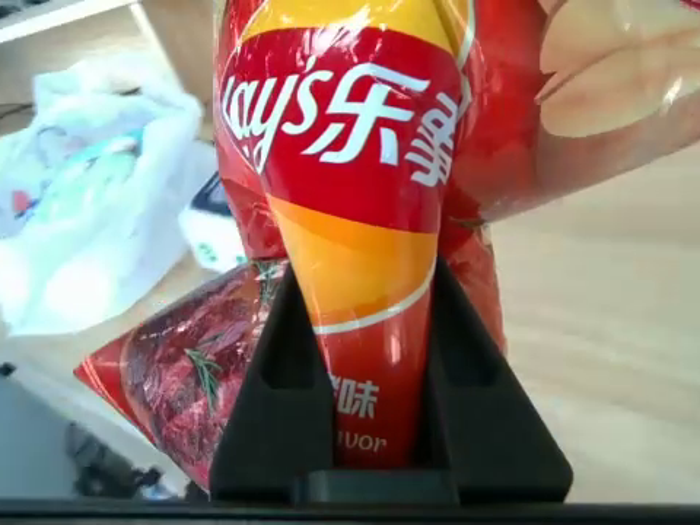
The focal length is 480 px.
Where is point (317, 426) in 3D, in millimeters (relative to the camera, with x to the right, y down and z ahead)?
(-5, 24, 71)

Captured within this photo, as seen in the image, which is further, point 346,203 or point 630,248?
point 630,248

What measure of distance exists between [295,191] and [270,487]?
4.3 centimetres

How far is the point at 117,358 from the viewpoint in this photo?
13.1 cm

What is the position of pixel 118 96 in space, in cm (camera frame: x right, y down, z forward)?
(-27.3, -19.6, 55.2)

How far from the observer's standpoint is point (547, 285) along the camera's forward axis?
0.287m

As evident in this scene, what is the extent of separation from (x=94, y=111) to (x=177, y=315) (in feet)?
1.751

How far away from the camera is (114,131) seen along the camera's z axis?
1.809ft

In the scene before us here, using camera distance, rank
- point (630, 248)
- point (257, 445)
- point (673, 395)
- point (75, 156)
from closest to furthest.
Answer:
point (257, 445) → point (673, 395) → point (630, 248) → point (75, 156)

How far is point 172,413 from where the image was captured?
4.45 inches

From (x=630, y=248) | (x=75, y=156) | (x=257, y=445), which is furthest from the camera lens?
(x=75, y=156)

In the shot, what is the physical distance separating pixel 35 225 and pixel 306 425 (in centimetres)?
42.8

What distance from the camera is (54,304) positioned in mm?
375

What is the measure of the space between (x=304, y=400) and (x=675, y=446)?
205 mm

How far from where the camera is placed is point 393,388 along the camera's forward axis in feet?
0.254

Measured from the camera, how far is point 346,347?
7.6 cm

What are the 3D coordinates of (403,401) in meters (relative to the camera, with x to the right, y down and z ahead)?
(0.009, 0.023, 0.079)

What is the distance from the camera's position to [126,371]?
0.416 ft

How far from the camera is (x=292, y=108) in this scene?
7.5 cm

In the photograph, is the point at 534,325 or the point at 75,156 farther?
the point at 75,156

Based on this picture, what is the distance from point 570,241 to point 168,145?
0.312m

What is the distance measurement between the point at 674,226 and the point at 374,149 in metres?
0.289

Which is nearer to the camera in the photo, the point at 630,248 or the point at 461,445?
the point at 461,445
